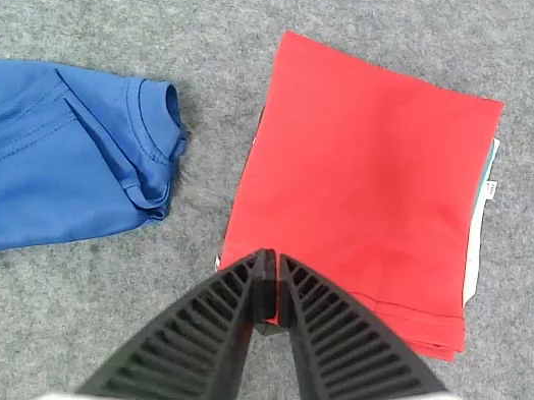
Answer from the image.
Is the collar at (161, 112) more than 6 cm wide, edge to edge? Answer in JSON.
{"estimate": false}
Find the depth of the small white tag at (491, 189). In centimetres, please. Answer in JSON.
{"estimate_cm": 34.6}
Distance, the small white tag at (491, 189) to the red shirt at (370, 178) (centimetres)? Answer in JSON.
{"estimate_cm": 11.8}
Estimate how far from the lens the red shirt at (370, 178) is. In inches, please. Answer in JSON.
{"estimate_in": 11.2}
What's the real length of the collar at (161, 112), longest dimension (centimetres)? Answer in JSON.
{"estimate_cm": 5.4}
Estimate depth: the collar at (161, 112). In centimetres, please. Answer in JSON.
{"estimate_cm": 29.2}
